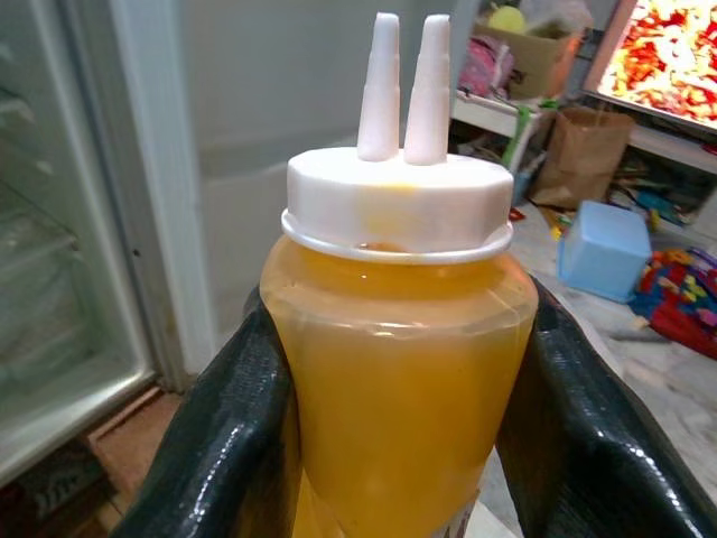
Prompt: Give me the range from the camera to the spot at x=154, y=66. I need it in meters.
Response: 0.377 m

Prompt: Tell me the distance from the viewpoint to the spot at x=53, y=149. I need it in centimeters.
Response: 51.4 cm

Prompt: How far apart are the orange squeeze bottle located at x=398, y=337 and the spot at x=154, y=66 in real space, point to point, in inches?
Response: 16.0 in

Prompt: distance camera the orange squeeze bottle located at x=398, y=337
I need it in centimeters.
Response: 5.8 cm

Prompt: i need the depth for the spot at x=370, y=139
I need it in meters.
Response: 0.068 m

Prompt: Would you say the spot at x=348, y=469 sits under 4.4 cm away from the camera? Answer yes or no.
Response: no

